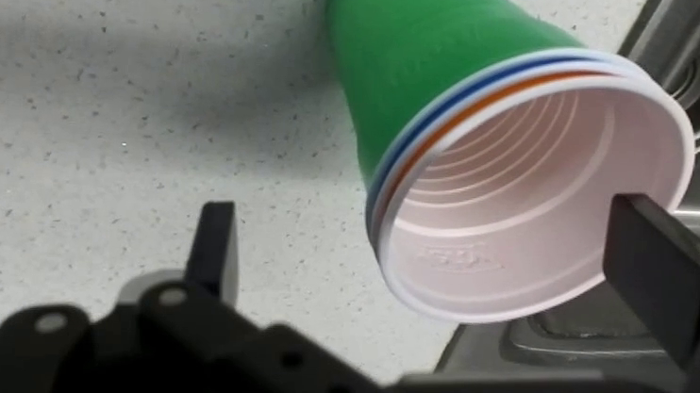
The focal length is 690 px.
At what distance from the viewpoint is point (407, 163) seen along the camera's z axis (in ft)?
0.590

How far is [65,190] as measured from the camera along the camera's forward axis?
1.042 feet

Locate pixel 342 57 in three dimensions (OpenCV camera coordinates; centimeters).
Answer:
(-0.3, -5.1, 25.1)

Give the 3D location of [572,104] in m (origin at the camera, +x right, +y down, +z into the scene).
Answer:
(0.073, -0.031, 0.236)

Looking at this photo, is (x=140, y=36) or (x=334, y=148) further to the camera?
(x=334, y=148)

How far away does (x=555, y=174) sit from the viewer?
0.802ft

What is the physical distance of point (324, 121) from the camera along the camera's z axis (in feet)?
1.065

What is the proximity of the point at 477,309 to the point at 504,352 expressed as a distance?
0.290m

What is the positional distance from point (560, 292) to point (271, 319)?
22.6 cm

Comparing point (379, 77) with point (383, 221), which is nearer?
point (383, 221)

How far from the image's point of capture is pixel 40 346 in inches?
3.94

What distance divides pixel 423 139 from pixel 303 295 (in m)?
0.248

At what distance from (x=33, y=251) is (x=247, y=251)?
11.0cm

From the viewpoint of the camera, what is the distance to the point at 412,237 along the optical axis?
0.232m

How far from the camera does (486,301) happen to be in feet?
0.757

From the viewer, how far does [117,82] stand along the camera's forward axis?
0.284 m

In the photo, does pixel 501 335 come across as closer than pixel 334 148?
No

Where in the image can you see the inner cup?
[494, 213]
